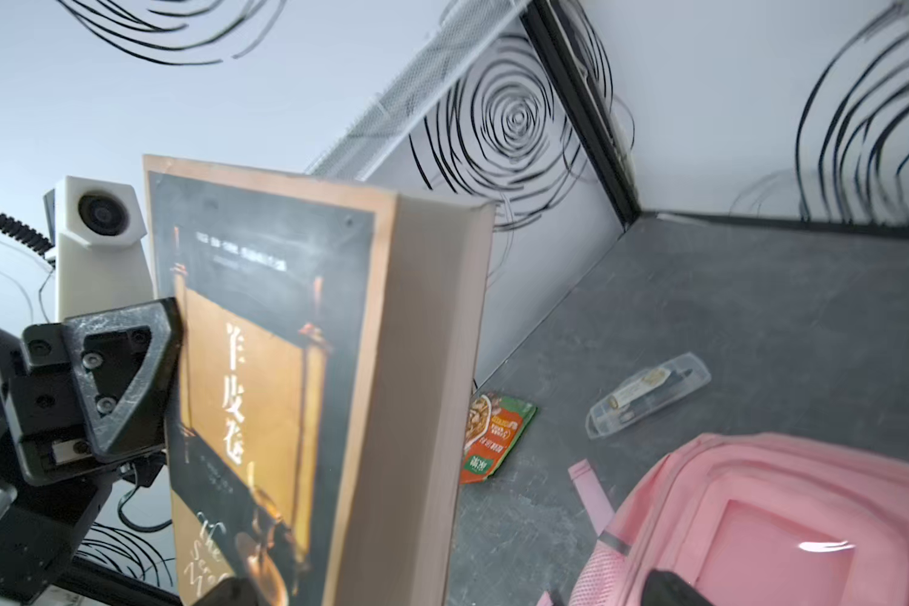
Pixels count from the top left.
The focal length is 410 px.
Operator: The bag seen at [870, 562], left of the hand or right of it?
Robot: Right.
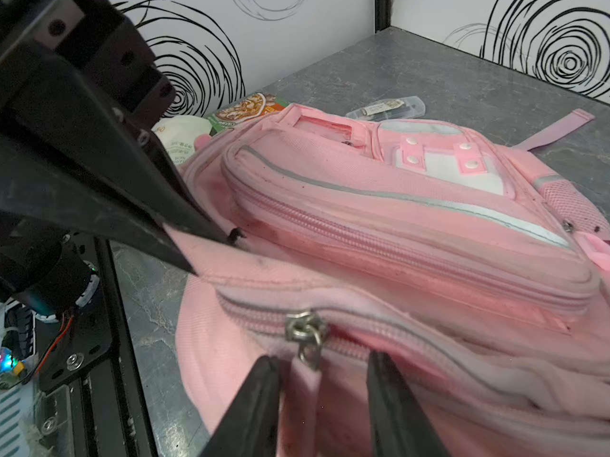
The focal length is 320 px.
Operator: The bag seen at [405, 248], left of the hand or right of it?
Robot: Right.
